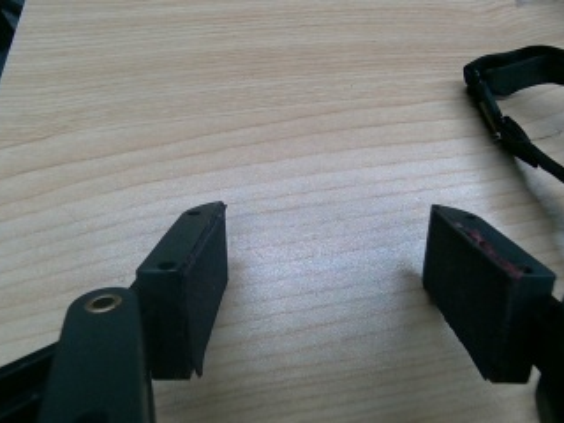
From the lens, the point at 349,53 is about 6.2 inches away.
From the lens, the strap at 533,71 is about 5.1 inches away.
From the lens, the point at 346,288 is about 4.2 inches away.
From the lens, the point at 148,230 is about 4.6 inches away.
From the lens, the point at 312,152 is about 5.1 inches away.
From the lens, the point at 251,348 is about 3.9 inches away.
